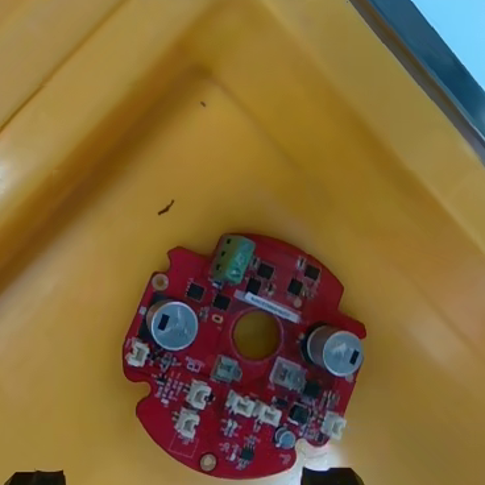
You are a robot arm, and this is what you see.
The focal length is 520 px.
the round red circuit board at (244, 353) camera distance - 198 mm
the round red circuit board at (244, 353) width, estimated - 91 mm
